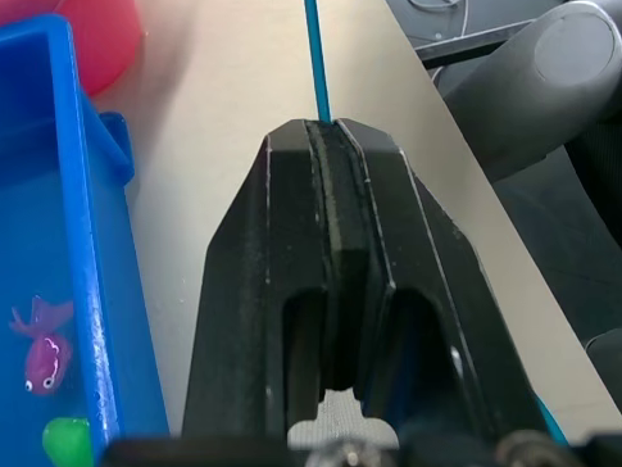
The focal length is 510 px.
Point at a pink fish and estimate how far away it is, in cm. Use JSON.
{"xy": [49, 354], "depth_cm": 21.0}
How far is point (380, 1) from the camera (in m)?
0.340
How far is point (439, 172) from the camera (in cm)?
27.5
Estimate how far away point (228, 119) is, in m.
0.298
